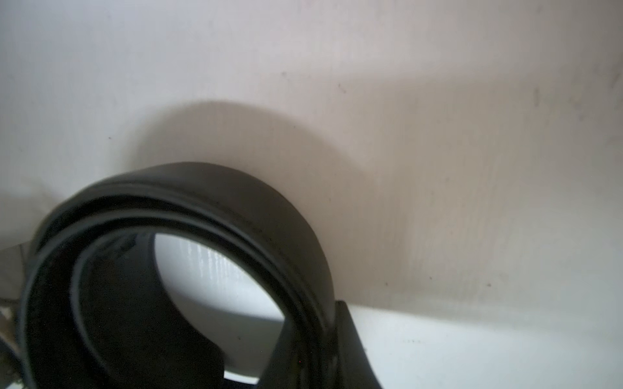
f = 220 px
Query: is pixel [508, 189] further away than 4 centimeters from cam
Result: yep
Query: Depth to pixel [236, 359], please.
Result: about 12.8 centimeters
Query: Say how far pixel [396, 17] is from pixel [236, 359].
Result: about 17.2 centimeters
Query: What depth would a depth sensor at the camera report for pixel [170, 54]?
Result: about 8.4 centimeters
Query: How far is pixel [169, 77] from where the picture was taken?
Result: about 8.6 centimeters
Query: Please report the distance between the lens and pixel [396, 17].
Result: about 7.1 centimeters
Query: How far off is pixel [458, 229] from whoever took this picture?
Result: about 9.1 centimeters
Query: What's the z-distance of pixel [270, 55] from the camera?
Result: about 7.8 centimeters
